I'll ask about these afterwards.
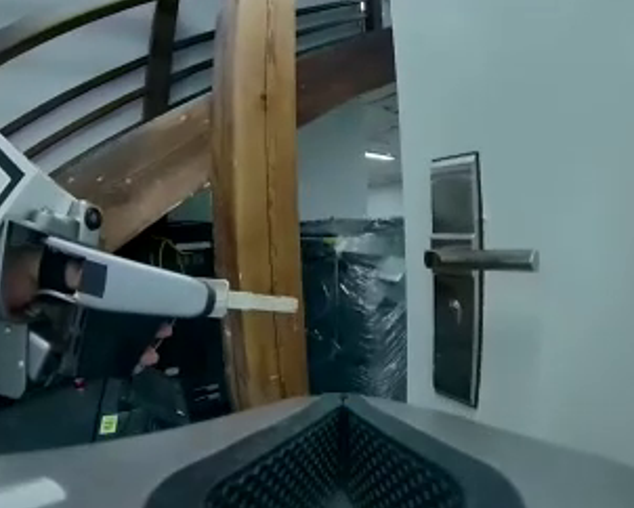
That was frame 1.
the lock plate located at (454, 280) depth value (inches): 15.6
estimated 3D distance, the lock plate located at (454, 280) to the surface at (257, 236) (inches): 16.8
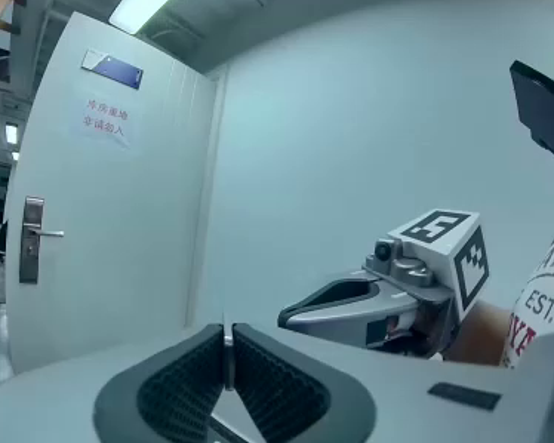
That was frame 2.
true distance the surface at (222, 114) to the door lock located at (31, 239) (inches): 43.8
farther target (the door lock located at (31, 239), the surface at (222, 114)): surface at (222, 114)
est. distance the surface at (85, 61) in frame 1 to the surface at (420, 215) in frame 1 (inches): 89.3
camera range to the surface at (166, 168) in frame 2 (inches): 39.8
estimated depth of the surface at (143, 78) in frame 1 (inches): 71.7
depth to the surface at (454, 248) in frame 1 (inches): 15.2
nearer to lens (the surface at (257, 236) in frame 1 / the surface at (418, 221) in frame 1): surface at (418, 221) in frame 1
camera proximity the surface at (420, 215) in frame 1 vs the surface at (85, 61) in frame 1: surface at (420, 215) in frame 1
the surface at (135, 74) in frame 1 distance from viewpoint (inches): 70.2
